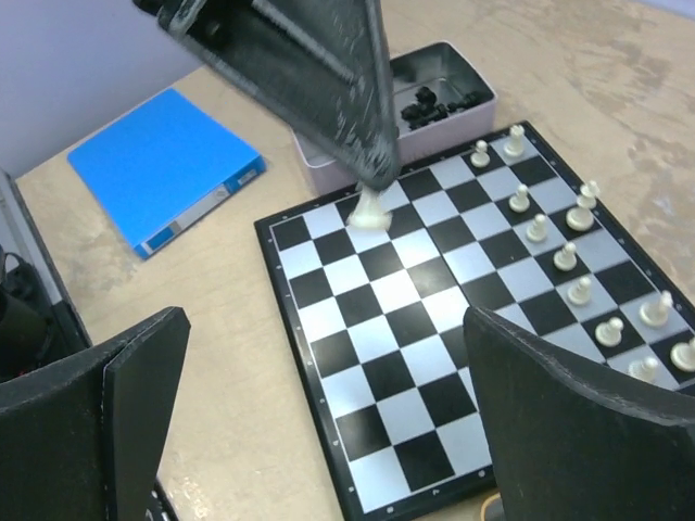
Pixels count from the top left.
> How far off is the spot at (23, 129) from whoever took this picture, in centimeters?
56.9 cm
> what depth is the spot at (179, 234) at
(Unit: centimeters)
47.4 cm
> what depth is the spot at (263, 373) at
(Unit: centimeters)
37.9 cm
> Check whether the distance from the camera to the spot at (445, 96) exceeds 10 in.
yes
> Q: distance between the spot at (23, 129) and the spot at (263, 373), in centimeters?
46.3 cm
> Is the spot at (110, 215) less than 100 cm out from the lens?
yes
